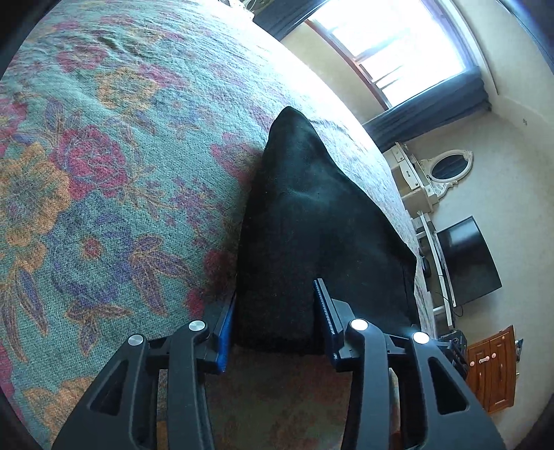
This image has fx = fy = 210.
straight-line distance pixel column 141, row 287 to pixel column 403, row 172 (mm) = 2842
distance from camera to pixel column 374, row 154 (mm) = 1086
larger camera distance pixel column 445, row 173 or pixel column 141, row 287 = pixel column 445, row 173
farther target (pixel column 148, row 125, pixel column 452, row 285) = pixel column 452, row 285
